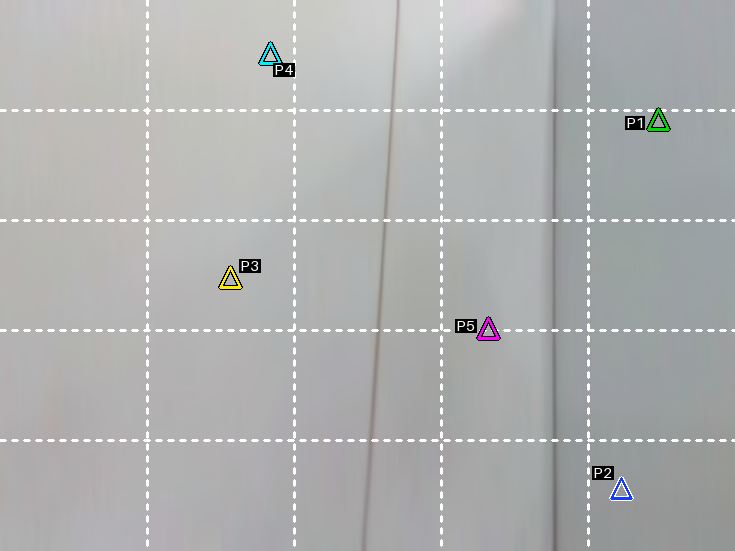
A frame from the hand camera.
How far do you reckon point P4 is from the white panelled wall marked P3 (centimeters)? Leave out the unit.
20.1
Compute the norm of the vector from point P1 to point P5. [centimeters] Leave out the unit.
37.3
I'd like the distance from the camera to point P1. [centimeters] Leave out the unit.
92.9
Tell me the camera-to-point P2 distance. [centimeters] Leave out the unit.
85.9
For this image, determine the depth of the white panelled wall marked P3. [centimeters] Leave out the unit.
53.9
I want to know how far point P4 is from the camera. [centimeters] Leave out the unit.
59.8
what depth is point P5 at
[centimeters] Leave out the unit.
83.3
